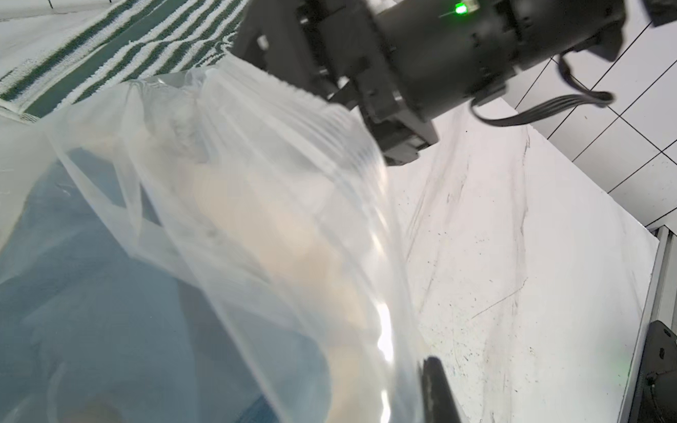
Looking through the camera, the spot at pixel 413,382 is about 8.5 centimetres away.
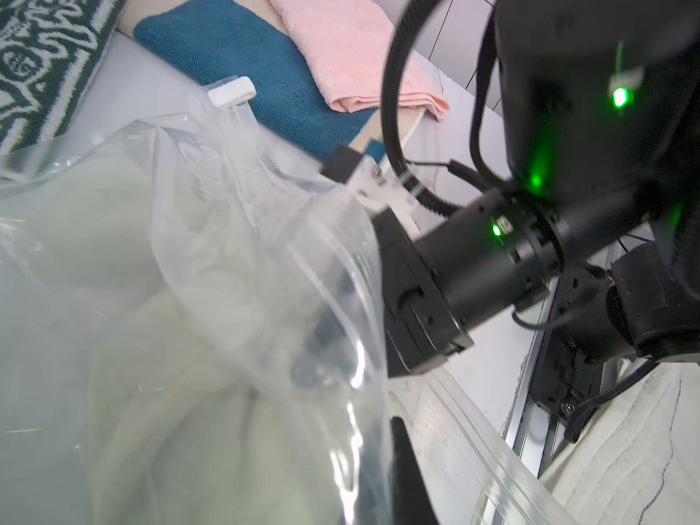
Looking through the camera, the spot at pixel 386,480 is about 6.7 centimetres away.
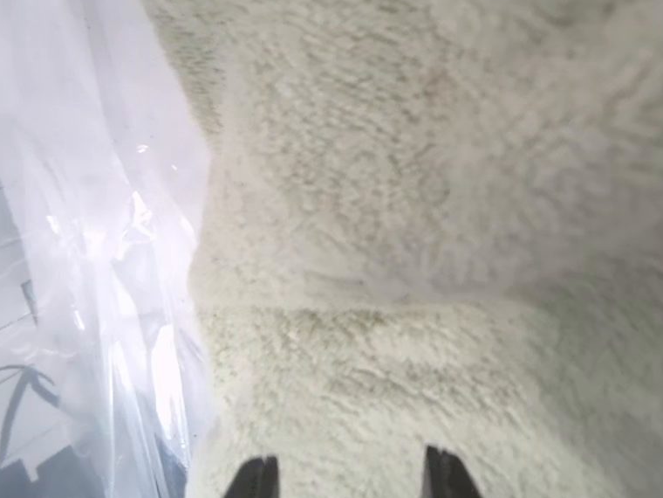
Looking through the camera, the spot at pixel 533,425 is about 10.4 centimetres away.
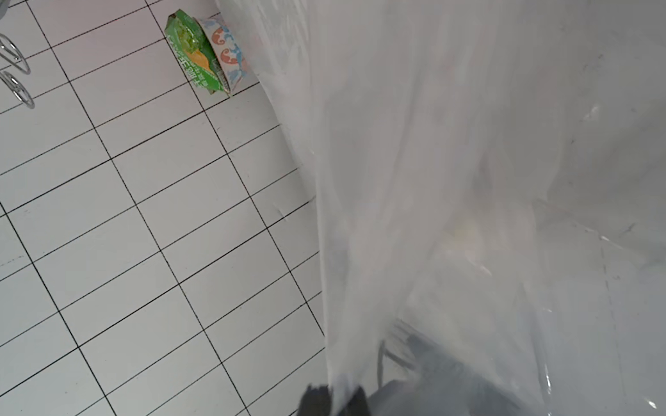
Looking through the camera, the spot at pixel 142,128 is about 72.9 centimetres away.
